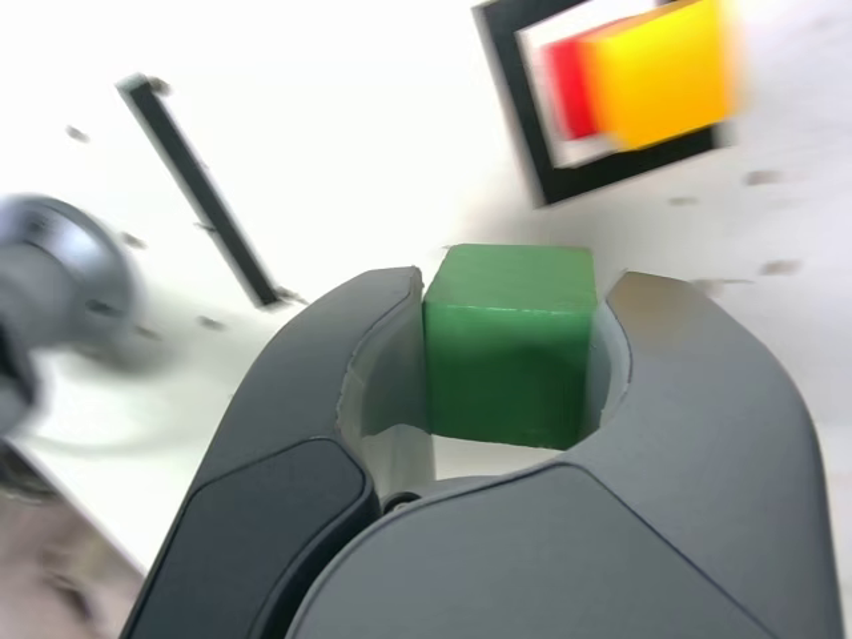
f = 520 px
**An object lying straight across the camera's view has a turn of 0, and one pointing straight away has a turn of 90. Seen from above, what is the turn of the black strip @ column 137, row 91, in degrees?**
roughly 67 deg

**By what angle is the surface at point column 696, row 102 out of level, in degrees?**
roughly 3 deg

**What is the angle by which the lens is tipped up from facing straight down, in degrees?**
roughly 31 deg

